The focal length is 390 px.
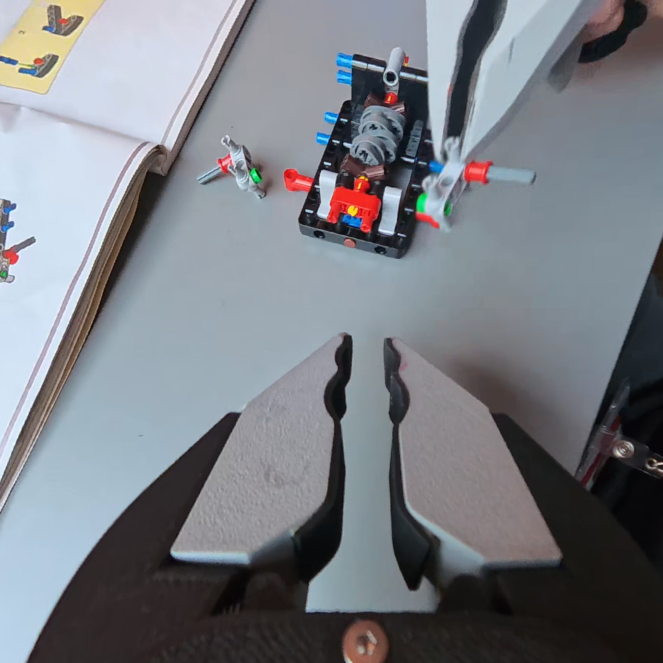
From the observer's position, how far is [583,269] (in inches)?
7.77

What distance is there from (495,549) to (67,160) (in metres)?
0.253

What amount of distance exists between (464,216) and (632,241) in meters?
0.093

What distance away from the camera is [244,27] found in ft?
0.892

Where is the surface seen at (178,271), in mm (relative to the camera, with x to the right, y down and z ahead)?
(-75, -28, 210)

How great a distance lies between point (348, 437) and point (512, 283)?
0.380ft

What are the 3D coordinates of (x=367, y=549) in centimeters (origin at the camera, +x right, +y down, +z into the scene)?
(1.6, 9.4, 15.5)

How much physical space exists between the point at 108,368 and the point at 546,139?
26.6 centimetres

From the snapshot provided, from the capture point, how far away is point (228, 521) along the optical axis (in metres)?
0.068

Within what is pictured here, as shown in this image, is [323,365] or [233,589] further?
[323,365]

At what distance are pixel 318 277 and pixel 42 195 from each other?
13.9cm

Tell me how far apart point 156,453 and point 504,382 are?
0.164 m

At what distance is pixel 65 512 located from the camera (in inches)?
6.66

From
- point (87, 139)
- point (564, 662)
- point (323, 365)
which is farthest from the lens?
point (87, 139)

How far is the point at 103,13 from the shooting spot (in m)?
0.269

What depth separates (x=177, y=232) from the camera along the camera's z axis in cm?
21.8

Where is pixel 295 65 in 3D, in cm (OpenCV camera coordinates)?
(-1.9, -15.8, 25.8)

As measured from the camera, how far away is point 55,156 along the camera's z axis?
22.0 centimetres

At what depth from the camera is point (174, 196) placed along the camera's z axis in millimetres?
226

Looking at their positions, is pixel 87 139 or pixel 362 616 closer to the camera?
pixel 362 616

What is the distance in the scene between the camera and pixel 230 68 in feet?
0.852

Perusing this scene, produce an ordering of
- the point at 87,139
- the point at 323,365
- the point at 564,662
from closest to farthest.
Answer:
the point at 564,662 → the point at 323,365 → the point at 87,139
